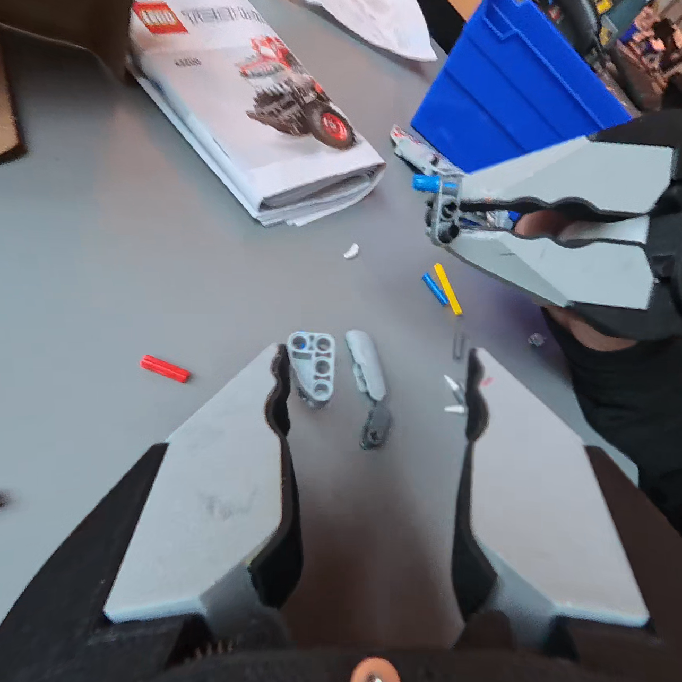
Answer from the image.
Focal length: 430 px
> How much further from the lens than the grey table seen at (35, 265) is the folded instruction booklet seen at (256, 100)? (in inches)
3.3
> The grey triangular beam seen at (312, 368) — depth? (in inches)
7.7
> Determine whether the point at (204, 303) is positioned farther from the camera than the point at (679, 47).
no
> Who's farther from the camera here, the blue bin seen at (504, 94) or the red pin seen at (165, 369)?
blue bin
